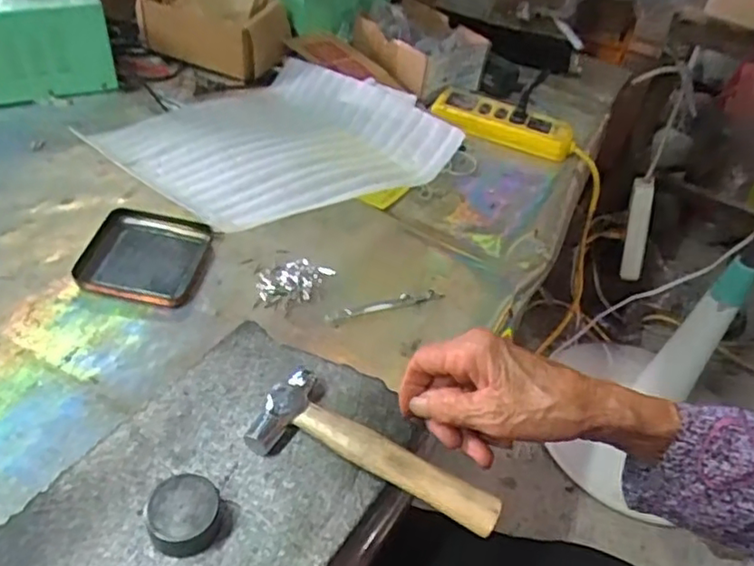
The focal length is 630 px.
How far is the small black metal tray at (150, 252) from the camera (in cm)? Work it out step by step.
Opposite edges: (86, 246), (205, 270)
Physical size ≈ 10.9 cm
Apparent size = √((205 − 86)² + (270 − 246)²) = 121 px
Distance from the camera = focal length × physical size ÷ apparent size = 630 × 10.9 ÷ 121 = 56.8 cm
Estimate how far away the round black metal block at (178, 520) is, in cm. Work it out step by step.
Opposite edges: (184, 473), (183, 557)
Physical size ≈ 4.5 cm
Apparent size = √((184 − 183)² + (557 − 473)²) = 84 px
Distance from the camera = focal length × physical size ÷ apparent size = 630 × 4.5 ÷ 84 = 33.8 cm
